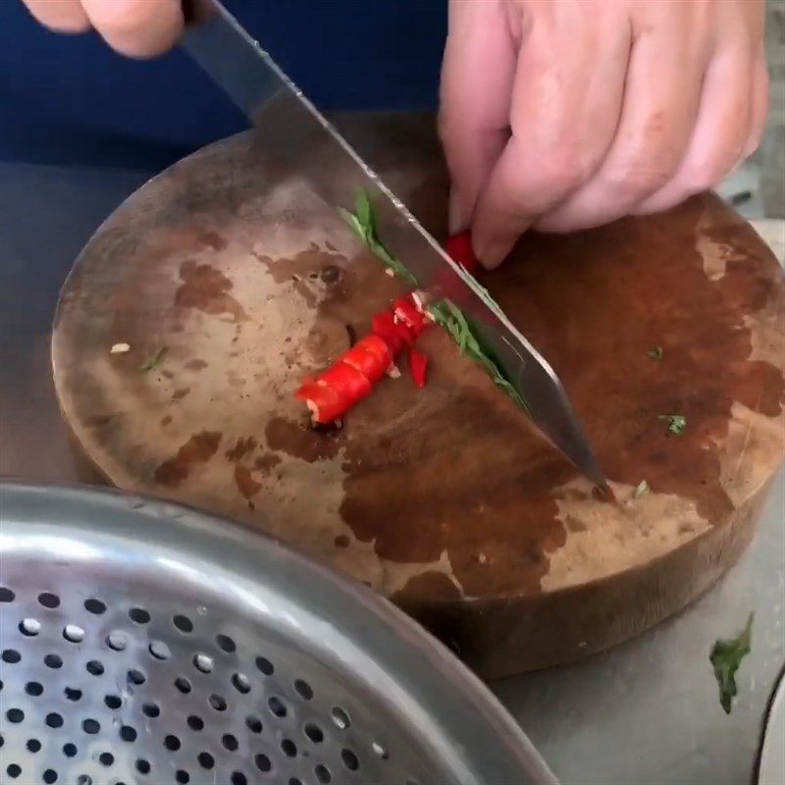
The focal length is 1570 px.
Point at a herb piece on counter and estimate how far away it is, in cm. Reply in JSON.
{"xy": [730, 662], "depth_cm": 57.9}
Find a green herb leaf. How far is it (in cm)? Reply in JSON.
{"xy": [436, 309], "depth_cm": 59.7}
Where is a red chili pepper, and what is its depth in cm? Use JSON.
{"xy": [345, 382], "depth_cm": 57.3}
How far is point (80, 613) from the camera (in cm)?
45.2
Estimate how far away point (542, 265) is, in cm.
62.7
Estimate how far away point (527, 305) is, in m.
0.614
